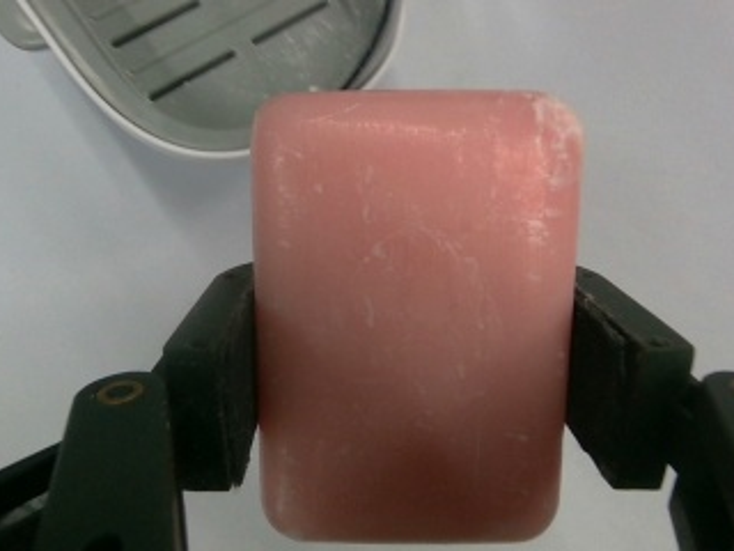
* **pink soap bar pixel:** (411,311)
* **measured depth of point (368,423) (centimetres):** 7.9
